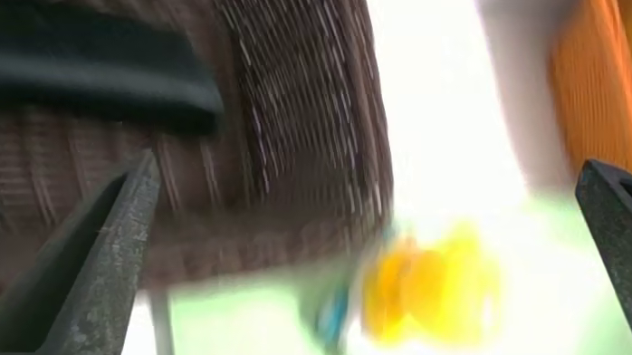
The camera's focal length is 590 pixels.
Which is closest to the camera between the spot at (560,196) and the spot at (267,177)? The spot at (267,177).
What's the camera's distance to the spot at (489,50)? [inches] 18.1 inches.
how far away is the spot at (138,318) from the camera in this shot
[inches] 12.0 inches.
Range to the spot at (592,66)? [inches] 16.5 inches.
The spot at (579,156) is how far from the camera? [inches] 17.7 inches.
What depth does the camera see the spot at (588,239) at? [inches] 17.5 inches.
